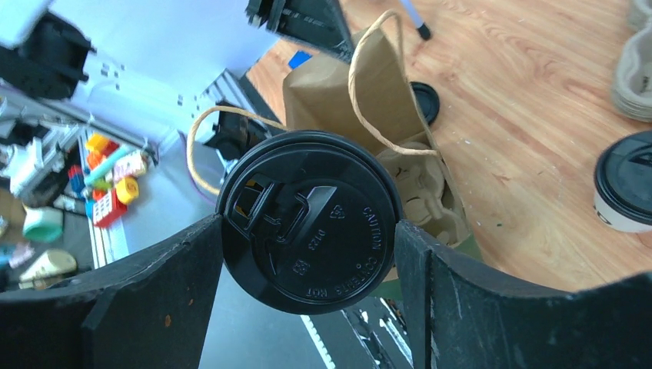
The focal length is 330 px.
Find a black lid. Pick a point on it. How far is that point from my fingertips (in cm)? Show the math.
Where the fingertips would meet: pixel (309, 222), depth: about 14.9 cm
Black lid: pixel (308, 204), depth: about 14.2 cm
Forward = object depth - fingertip depth = 14.2 - 14.9 = -0.7 cm
Right of the fingertips: about 0.0 cm
Down from the fingertips: about -0.9 cm
Distance = sqrt(forward^2 + right^2 + down^2) = sqrt((-0.7)^2 + 0.0^2 + (-0.9)^2) = 1.1 cm
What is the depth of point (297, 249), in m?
0.144
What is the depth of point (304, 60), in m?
0.683
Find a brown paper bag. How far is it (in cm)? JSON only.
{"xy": [315, 84], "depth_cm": 33.8}
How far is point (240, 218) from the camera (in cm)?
14.0
